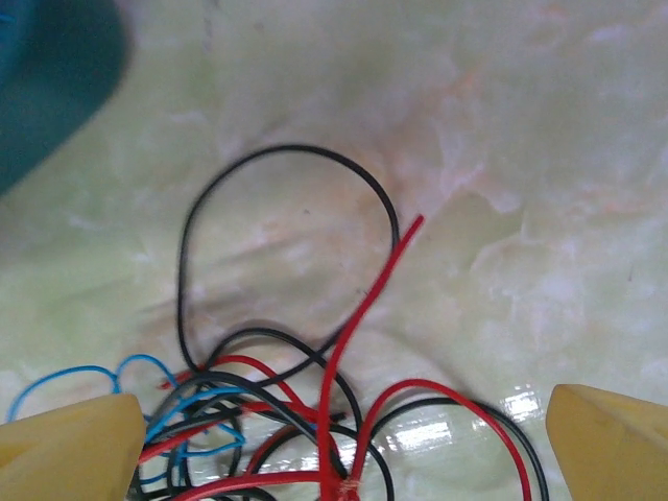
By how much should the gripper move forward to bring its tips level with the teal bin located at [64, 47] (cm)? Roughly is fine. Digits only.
13
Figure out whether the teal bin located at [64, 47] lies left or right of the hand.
left
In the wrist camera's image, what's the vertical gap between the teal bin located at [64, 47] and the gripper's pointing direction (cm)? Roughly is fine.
8 up
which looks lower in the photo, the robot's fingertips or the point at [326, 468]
the point at [326, 468]
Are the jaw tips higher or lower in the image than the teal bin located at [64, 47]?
lower
